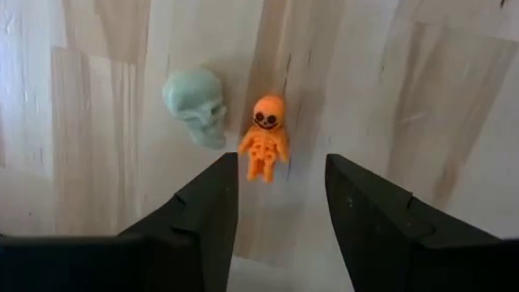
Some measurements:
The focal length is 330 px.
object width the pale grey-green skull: 2.1 centimeters
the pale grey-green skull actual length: 3.1 centimeters
